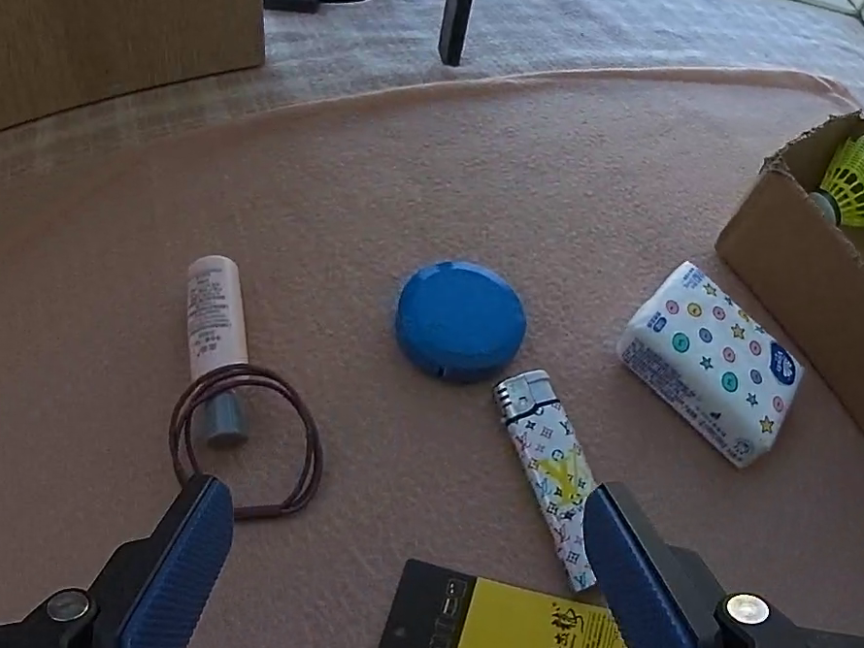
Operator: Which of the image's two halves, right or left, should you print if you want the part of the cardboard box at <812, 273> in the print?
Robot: right
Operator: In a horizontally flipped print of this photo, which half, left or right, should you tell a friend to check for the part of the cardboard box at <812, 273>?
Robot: left
